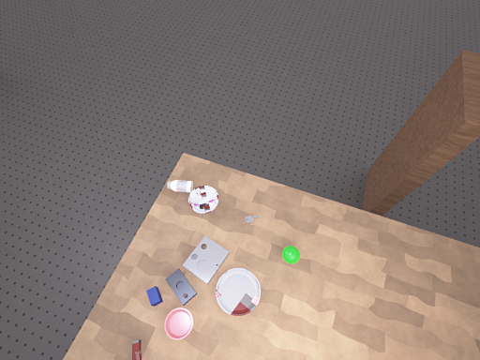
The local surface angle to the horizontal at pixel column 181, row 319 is 0°.
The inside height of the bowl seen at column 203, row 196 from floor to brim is 37 mm.
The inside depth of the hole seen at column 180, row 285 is 9 mm.
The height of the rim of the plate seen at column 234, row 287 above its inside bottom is 10 mm.
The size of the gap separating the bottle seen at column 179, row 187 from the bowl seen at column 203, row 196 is 11 mm.
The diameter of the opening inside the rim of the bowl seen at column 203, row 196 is 101 mm.
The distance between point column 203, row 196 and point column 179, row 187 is 95 mm.
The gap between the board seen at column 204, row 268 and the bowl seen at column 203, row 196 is 75 mm.
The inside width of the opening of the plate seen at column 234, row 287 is 131 mm.
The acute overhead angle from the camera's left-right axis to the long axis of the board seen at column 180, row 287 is 50°.
